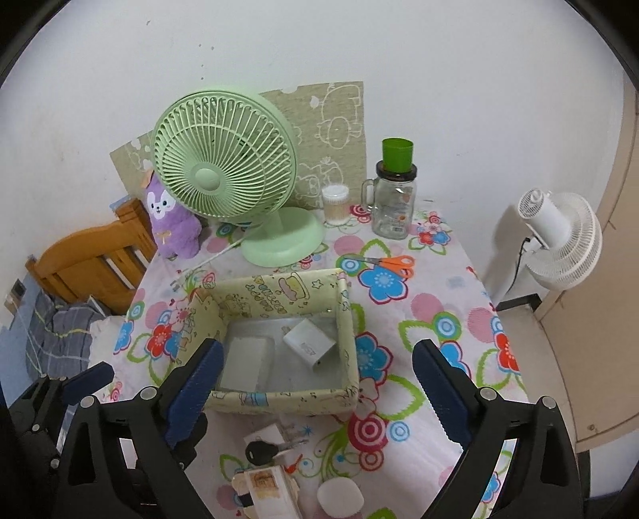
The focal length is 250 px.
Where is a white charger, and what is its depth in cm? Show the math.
Location: (304, 339)
Edges: (297, 354), (319, 328)
Size in pixels = √((319 − 297)² + (354 − 328)²) = 34 px
Physical size ≈ 4.3 cm
Depth = focal length × physical size / size in pixels = 250 × 4.3 / 34 = 31.6 cm
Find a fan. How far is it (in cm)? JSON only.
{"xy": [225, 157], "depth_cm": 24.6}
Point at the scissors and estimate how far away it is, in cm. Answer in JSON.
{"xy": [400, 265], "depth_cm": 41.3}
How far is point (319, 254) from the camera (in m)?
0.457
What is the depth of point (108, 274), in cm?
64.4
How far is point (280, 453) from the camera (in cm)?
22.1
